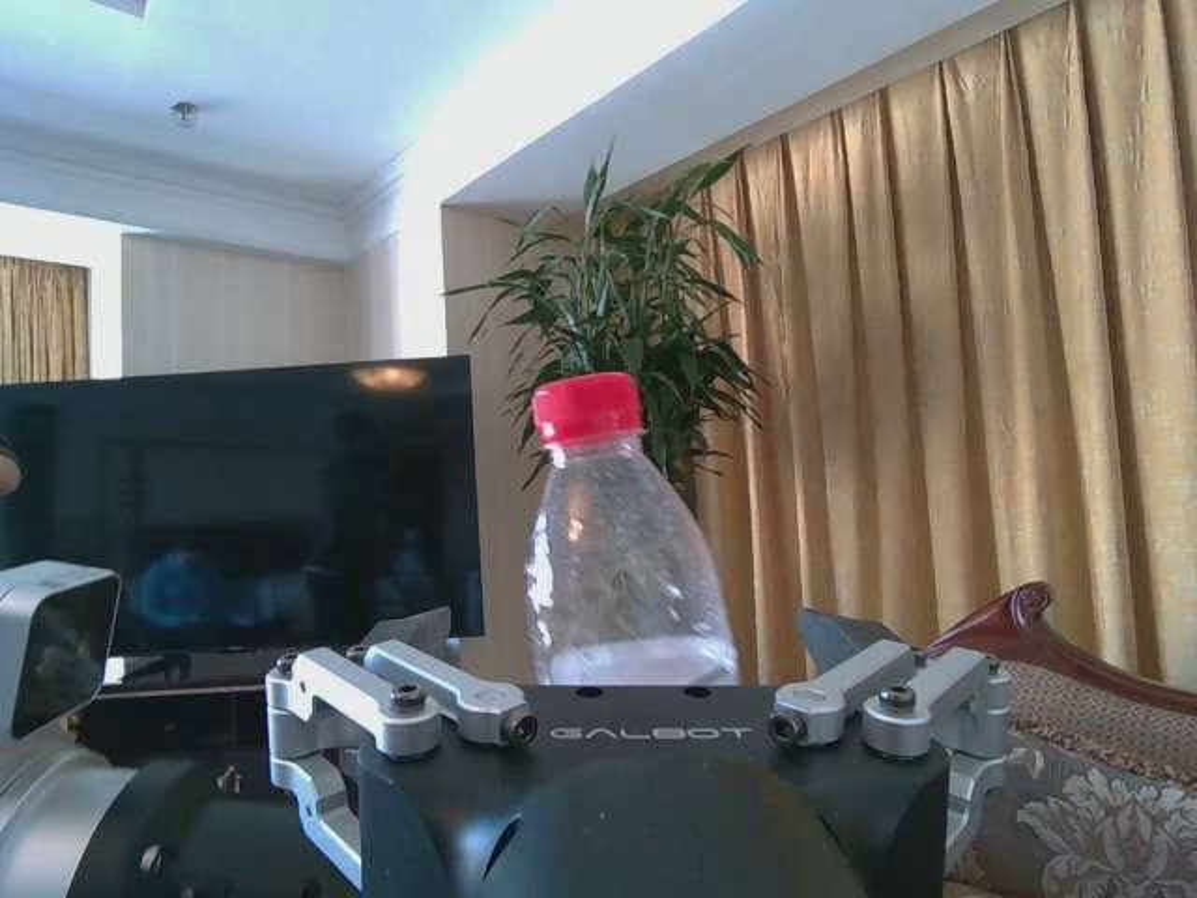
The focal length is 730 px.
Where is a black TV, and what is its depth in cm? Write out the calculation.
Pixel: (272, 506)
Edges: (229, 373), (245, 648)
Size in pixels = √((245 − 229)² + (648 − 373)²) = 275 px
Physical size ≈ 89.5 cm
Depth = focal length × physical size ÷ size in pixels = 730 × 89.5 ÷ 275 = 237.6 cm
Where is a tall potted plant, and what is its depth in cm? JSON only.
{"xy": [618, 298], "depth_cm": 207.7}
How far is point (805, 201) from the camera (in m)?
2.504
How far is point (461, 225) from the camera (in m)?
2.831
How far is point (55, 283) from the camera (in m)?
2.999
